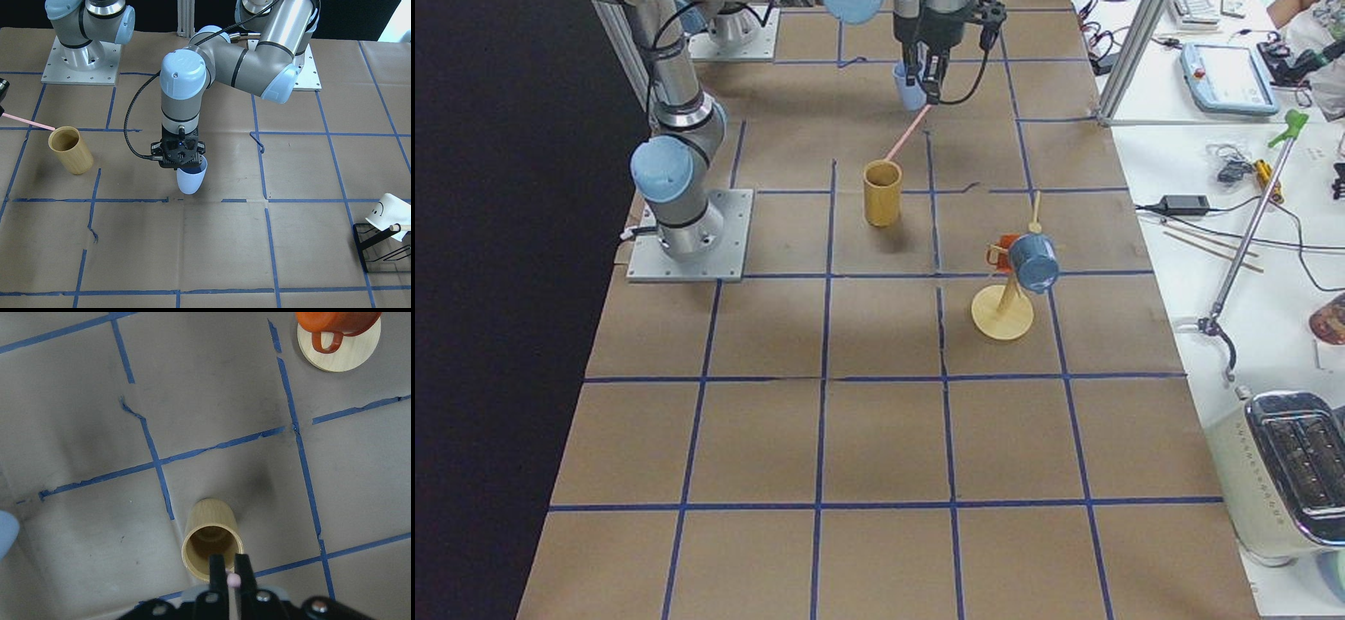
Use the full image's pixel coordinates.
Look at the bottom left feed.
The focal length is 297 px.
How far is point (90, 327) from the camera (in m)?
0.459
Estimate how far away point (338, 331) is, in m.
0.339
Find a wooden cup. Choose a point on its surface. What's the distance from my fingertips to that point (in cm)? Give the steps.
Where the fingertips would meet: pixel (229, 575), depth ≈ 16.0 cm
Wooden cup: pixel (211, 539), depth ≈ 50.5 cm
Ahead = object depth − fingertip depth = 50.5 − 16.0 = 34.5 cm
Right of the fingertips ≈ -0.7 cm
Down from the fingertips ≈ 6.9 cm
Total distance = √(ahead² + right² + down²) = √(34.5² + (-0.7)² + 6.9²) = 35.2 cm
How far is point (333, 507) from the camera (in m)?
0.509
